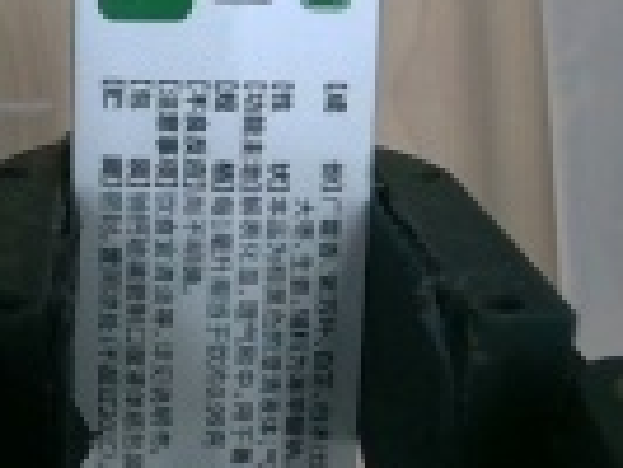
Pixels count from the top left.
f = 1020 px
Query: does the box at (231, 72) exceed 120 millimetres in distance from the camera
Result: No.
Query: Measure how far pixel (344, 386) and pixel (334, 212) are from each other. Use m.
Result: Approximately 0.017 metres.
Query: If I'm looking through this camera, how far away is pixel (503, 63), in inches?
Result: Approximately 12.3 inches.
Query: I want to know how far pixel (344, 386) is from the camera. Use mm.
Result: Approximately 99 millimetres.
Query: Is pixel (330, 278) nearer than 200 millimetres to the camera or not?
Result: Yes.
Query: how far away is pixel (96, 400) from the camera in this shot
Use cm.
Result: Approximately 9.6 centimetres.
